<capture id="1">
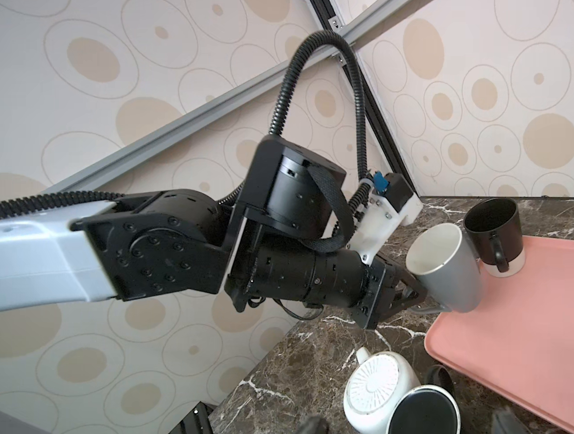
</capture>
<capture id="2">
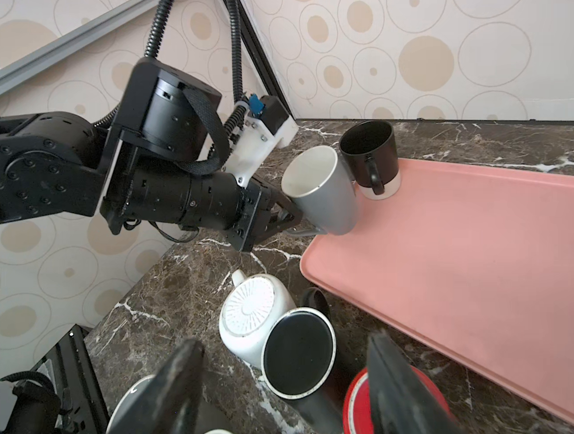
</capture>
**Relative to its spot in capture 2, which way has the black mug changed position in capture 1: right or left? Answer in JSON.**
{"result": "right"}

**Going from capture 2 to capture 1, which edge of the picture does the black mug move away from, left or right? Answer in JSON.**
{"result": "left"}

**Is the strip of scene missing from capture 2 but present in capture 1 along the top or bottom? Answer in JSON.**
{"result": "top"}

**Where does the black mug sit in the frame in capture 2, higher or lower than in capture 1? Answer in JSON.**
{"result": "higher"}

